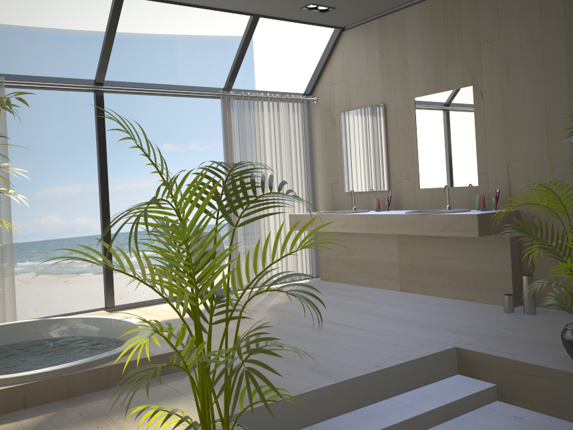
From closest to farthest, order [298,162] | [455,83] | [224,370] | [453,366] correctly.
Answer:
[224,370] → [453,366] → [455,83] → [298,162]

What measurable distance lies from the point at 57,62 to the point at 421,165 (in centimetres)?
1224

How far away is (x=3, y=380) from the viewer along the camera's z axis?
3007 millimetres

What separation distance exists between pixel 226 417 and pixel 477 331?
8.64 ft

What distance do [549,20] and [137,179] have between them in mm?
12862

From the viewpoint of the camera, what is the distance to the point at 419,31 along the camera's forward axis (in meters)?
5.49

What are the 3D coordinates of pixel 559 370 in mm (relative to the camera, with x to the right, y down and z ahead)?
(1450, 821, 3206)

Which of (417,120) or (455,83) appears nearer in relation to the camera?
(455,83)

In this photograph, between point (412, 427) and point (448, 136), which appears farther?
point (448, 136)

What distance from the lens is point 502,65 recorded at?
4829 millimetres

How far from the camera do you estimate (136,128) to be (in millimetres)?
15792

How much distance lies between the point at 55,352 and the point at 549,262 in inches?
146

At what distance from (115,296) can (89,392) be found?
12998 millimetres

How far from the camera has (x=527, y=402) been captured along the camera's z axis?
11.1 ft

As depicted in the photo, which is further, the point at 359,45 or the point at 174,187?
the point at 174,187

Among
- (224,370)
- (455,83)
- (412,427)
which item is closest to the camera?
(224,370)

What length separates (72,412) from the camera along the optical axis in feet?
9.58

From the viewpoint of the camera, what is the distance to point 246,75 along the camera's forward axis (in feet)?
54.9

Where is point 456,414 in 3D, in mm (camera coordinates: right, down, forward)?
(931, 1090, 3314)

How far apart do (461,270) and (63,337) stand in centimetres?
329

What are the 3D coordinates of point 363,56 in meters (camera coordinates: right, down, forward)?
(0.80, -1.65, 6.11)

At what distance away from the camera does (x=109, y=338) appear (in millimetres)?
4367

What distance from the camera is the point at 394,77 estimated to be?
579 centimetres
